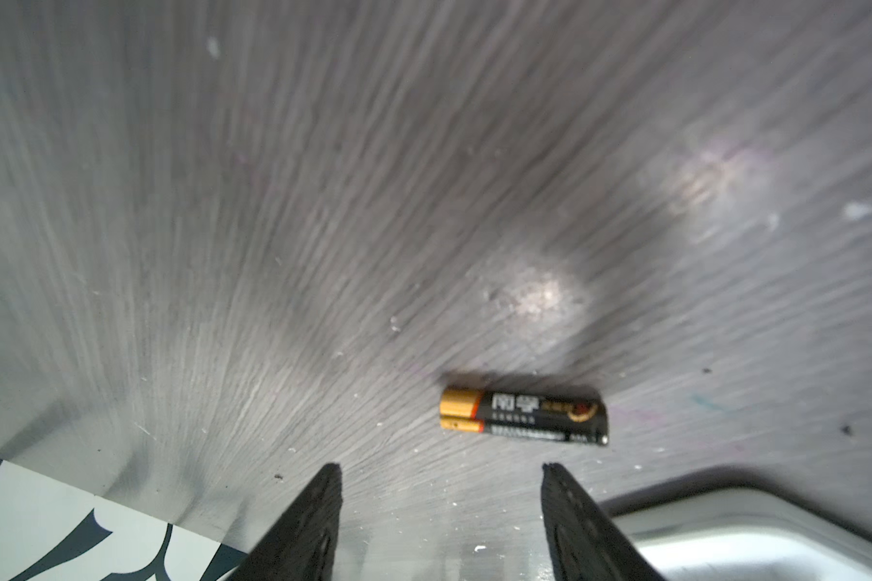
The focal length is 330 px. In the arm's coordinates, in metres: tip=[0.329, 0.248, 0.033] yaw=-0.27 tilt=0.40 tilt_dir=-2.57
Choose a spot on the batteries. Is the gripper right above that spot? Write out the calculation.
Batteries: at (523, 416)
Spot straight below the gripper: (454, 418)
Error right in the image: about 0.019 m
Error up in the image: about 0.020 m
Image right, in the arm's axes = (cos(yaw), sin(yaw)) = (cos(-0.27), sin(-0.27)) = (0.964, -0.267)
Image up, in the arm's axes = (-sin(yaw), cos(yaw)) = (0.267, 0.964)
Move = error right * image right + error up * image up = 0.019 * (0.964, -0.267) + 0.020 * (0.267, 0.964) = (0.024, 0.014) m
Goal = tip + move = (0.329, 0.248) + (0.024, 0.014) = (0.353, 0.262) m
Distance to move = sqrt(0.024^2 + 0.014^2) = 0.028 m
Lined up (within 0.02 m)? 0.028 >= 0.02, so no
